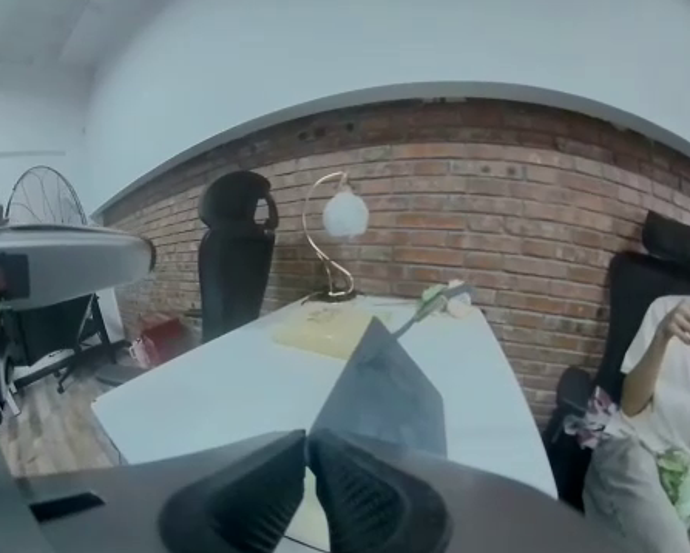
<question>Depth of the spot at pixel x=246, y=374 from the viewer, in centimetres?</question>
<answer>roughly 34.5 centimetres</answer>
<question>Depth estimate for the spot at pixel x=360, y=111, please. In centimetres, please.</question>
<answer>roughly 79.5 centimetres</answer>
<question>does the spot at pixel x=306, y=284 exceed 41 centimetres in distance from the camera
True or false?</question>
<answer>true</answer>
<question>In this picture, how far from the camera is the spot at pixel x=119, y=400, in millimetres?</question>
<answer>roughly 233 millimetres</answer>
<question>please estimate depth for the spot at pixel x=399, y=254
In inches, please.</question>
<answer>roughly 32.7 inches</answer>
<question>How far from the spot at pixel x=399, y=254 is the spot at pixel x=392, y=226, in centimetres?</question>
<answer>roughly 9.9 centimetres</answer>
